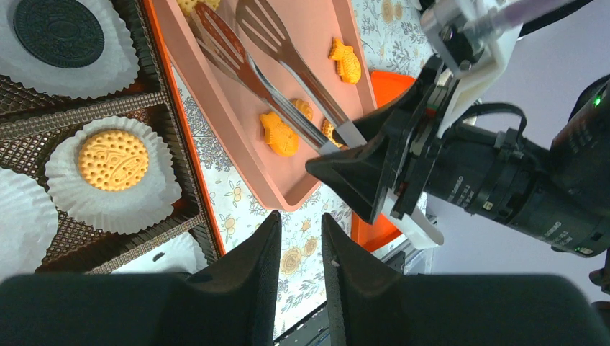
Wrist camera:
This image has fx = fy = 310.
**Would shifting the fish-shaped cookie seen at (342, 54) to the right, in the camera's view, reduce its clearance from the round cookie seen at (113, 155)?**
No.

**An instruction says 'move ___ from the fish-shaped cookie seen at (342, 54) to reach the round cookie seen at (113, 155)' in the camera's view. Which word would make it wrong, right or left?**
Right.

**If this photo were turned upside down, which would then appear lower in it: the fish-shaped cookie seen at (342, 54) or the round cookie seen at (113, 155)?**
The fish-shaped cookie.

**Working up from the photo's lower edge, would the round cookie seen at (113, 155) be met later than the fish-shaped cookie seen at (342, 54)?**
No.

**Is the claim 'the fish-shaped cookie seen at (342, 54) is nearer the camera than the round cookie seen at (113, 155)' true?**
No.

